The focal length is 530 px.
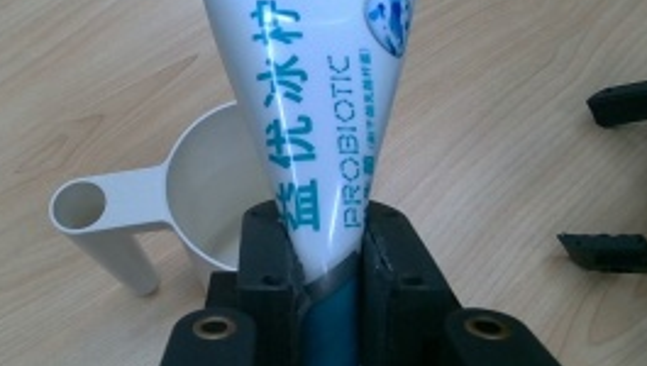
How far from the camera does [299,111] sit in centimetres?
8.4

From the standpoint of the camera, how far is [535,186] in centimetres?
31.8

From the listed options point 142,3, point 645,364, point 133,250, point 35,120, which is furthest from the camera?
point 142,3

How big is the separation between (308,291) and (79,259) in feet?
0.748

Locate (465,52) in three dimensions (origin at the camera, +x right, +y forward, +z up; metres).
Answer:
(0.090, 0.359, 0.084)

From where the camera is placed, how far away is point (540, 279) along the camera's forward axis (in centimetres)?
29.2

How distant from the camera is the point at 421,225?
299 millimetres

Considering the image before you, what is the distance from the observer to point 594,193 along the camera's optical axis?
31.9 cm

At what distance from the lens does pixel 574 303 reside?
286mm

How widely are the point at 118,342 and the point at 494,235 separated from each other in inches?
8.20

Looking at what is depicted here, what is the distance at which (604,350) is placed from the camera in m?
0.276

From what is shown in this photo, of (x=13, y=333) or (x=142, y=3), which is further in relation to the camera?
(x=142, y=3)

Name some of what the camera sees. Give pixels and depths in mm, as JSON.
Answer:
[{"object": "cup", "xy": [194, 189], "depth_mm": 219}]

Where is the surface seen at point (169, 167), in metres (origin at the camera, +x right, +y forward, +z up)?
(-0.057, 0.191, 0.006)

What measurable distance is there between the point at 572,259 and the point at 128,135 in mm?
260

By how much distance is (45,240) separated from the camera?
0.276 metres

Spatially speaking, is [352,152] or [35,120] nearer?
[352,152]

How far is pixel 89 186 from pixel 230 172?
6.7 cm
